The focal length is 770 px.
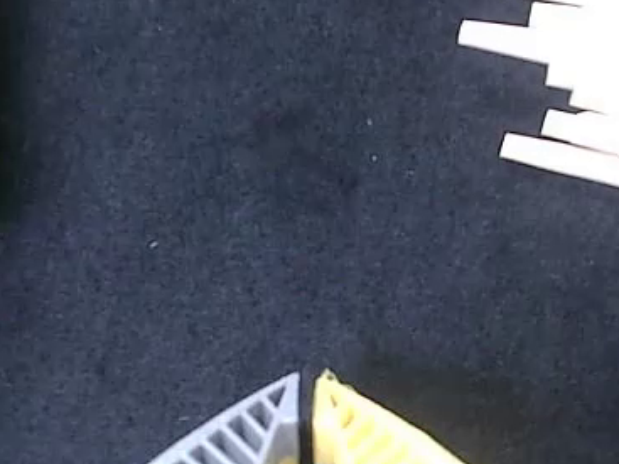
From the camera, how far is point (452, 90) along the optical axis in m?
0.14

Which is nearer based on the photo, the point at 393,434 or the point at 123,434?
the point at 393,434

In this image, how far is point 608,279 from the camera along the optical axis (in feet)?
0.44

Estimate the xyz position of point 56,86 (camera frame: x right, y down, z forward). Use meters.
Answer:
(-0.049, -0.028, 0.154)

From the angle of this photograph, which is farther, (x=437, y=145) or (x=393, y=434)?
(x=437, y=145)

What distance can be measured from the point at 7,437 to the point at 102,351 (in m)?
0.02

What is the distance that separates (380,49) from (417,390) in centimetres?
6.4

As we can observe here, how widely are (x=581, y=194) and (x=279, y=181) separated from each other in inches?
2.18

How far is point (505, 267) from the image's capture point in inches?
5.37

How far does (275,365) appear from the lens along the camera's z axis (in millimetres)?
139

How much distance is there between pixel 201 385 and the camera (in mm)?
140

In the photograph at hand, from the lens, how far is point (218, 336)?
141 mm

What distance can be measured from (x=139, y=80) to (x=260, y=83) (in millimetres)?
24

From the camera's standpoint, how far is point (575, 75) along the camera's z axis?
13.6 cm

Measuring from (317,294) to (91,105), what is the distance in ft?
0.19

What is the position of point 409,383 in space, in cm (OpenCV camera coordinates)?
(1.8, 2.7, 13.5)

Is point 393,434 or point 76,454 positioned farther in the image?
point 76,454

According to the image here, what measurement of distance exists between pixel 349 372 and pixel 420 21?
6.7 centimetres

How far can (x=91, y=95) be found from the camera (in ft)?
0.50

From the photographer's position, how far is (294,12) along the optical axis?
15.0 centimetres

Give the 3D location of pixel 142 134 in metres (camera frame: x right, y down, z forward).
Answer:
(-0.032, -0.019, 0.150)
